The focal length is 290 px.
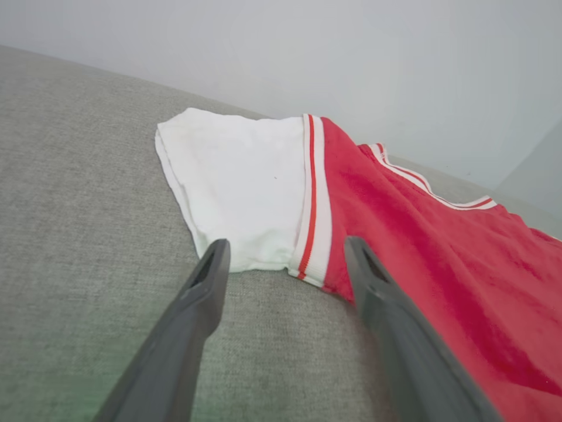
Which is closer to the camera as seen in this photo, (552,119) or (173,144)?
(173,144)

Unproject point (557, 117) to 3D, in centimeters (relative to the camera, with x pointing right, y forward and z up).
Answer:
(57.6, 55.9, 19.5)

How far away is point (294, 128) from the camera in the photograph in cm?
24.5

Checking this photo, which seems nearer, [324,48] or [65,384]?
[65,384]

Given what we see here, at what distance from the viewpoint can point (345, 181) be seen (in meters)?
0.218

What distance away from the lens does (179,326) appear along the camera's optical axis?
0.072 metres

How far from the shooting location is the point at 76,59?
1.213 ft

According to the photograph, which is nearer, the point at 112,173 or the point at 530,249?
the point at 112,173

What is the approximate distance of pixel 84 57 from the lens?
370 mm

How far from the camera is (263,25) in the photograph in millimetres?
376

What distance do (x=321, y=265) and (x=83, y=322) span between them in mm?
106

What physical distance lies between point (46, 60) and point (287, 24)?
280 millimetres

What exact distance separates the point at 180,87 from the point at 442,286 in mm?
410

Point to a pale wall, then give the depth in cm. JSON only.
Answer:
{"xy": [384, 58], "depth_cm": 42.9}

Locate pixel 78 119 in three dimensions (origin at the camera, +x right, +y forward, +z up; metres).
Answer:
(-0.142, 0.200, 0.064)

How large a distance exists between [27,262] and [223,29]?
36.5cm

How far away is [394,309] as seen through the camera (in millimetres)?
72

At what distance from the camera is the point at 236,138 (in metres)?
0.220
